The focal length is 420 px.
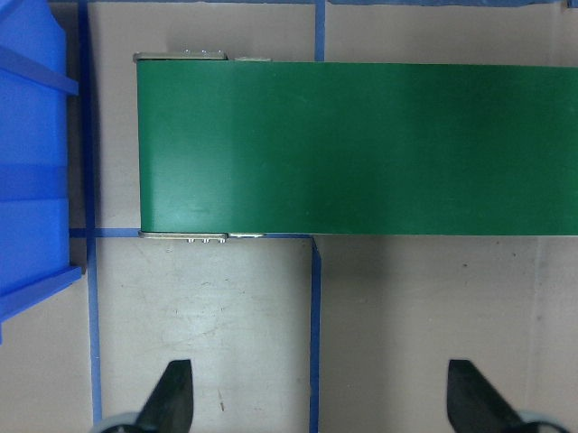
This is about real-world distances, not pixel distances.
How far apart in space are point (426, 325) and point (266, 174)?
247 mm

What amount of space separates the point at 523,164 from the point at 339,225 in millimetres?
172

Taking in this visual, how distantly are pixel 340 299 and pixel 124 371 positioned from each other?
250 mm

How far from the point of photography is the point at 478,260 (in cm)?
45.3

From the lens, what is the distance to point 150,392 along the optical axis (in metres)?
0.46

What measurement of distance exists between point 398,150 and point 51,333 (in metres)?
0.41

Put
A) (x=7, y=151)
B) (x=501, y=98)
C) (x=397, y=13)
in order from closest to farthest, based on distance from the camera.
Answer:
(x=7, y=151)
(x=501, y=98)
(x=397, y=13)

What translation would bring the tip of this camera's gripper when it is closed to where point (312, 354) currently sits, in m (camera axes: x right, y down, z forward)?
(0.011, 0.092, 0.299)

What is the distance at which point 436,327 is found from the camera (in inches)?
18.07

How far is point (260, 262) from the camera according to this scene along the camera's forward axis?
449 millimetres

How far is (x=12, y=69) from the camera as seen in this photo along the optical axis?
0.32 metres

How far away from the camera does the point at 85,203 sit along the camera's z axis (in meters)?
0.44

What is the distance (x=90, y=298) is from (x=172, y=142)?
8.14 inches

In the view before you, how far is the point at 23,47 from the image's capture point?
13.54 inches

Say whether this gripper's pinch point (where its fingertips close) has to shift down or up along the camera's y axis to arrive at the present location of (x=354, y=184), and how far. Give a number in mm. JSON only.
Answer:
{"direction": "up", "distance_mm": 88}

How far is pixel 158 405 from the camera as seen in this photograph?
0.11 meters

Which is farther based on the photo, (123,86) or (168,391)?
(123,86)

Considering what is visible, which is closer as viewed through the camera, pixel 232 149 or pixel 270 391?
pixel 232 149

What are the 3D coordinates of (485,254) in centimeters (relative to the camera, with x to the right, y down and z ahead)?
(20.9, 4.0, 45.2)

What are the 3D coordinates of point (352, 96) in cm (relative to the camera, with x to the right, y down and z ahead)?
(5.4, -10.6, 36.6)

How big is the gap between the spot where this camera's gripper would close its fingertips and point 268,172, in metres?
0.23

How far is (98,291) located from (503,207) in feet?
1.36

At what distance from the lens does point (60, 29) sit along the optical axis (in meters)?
0.41

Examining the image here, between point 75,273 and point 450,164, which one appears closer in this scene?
point 450,164

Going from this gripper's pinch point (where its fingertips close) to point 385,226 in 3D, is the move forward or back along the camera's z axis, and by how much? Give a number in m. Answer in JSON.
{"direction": "forward", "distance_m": 0.216}

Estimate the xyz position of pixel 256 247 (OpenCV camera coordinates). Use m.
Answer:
(-0.037, 0.031, 0.448)

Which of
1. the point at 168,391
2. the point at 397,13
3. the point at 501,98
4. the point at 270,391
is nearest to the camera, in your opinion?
the point at 168,391
